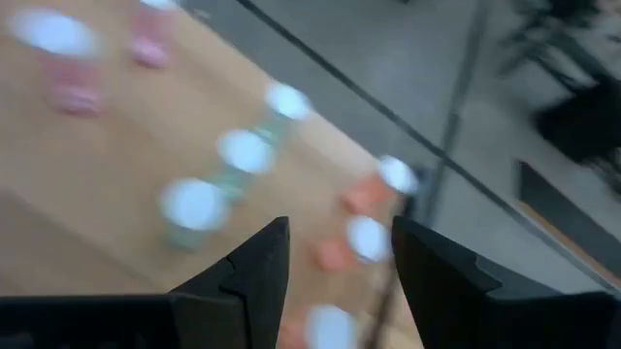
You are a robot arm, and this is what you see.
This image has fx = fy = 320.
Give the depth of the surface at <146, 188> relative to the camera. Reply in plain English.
The surface at <146, 188> lies at roughly 0.20 m from the camera.

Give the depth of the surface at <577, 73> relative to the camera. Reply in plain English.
The surface at <577, 73> lies at roughly 2.63 m from the camera.

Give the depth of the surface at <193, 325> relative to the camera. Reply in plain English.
The surface at <193, 325> lies at roughly 0.04 m from the camera.

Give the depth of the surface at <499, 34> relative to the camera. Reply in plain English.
The surface at <499, 34> lies at roughly 3.30 m from the camera.

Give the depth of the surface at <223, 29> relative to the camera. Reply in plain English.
The surface at <223, 29> lies at roughly 1.58 m from the camera.

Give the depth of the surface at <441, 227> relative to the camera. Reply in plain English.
The surface at <441, 227> lies at roughly 1.75 m from the camera.

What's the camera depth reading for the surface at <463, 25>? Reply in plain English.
The surface at <463, 25> has a depth from the camera of 2.96 m.

